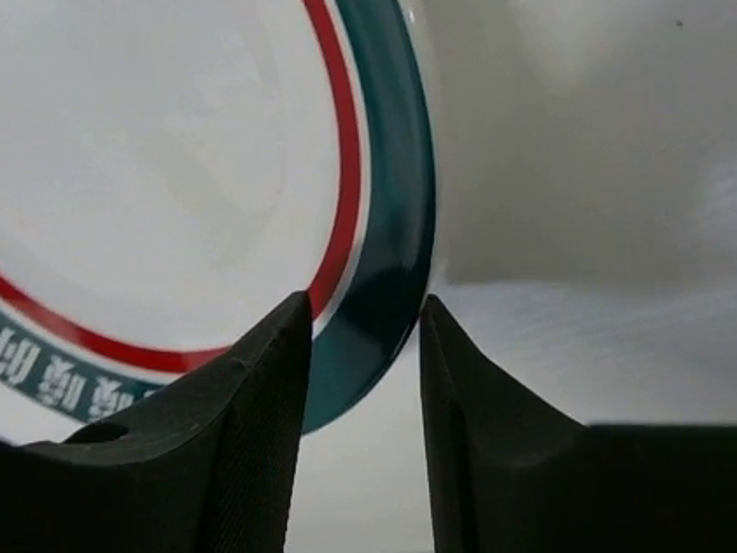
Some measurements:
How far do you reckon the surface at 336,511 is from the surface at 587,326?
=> 11.5 centimetres or so.
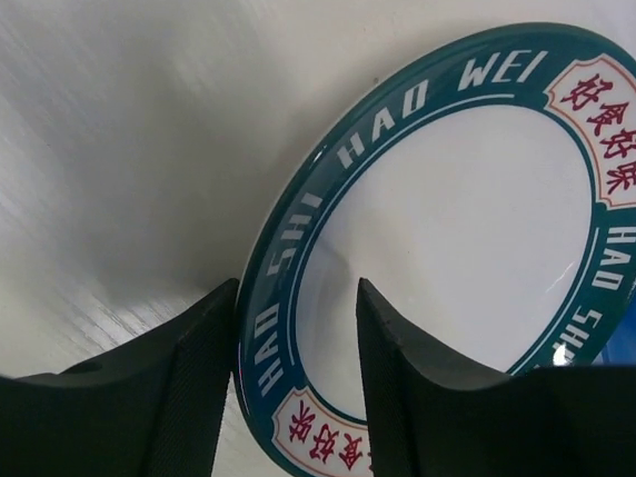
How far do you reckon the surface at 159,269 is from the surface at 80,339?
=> 3.2 centimetres or so.
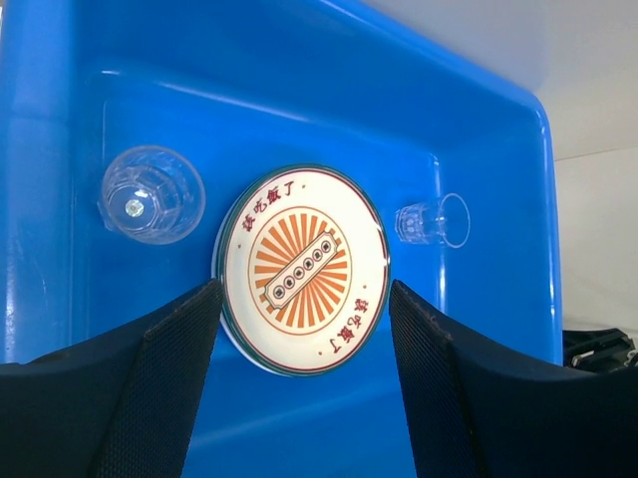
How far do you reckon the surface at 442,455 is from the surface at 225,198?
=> 30.3 centimetres or so.
